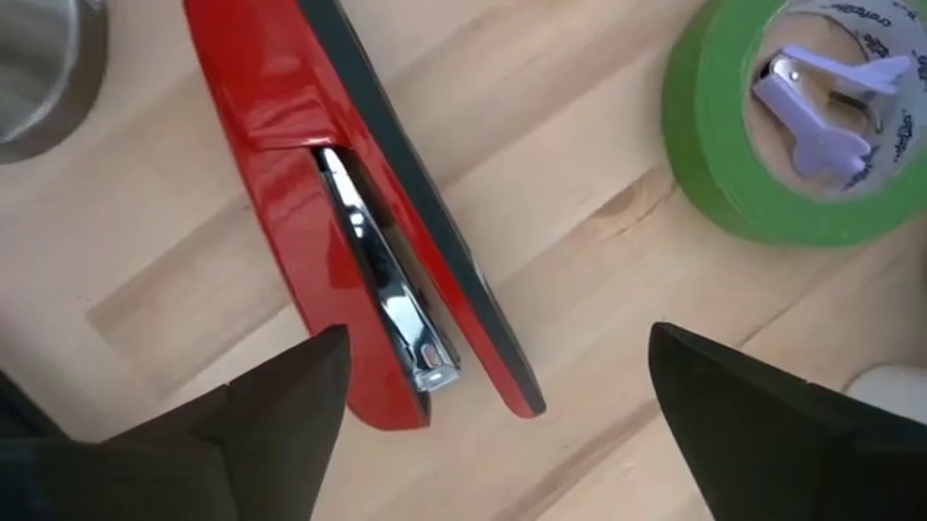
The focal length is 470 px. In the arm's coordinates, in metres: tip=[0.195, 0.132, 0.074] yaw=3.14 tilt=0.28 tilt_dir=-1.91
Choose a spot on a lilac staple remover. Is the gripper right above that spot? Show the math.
Lilac staple remover: at (814, 135)
Spot straight below the gripper: (479, 308)
Gap right in the picture ≈ 0.141 m
Gap up in the picture ≈ 0.062 m
Picture right, in the arm's axes = (cos(yaw), sin(yaw)) = (cos(3.14), sin(3.14)) = (-1.000, 0.002)
Picture up, in the arm's axes = (-sin(yaw), cos(yaw)) = (-0.002, -1.000)
Move = gap right × picture right + gap up × picture up = 0.141 × (-1.000, 0.002) + 0.062 × (-0.002, -1.000) = (-0.141, -0.062) m
New position = tip + move = (0.195, 0.132) + (-0.141, -0.062) = (0.054, 0.070) m
Distance to move = √((-0.141)² + (-0.062)²) = 0.154 m
Lined up (within 0.02 m)? 0.154 ≥ 0.02, so no
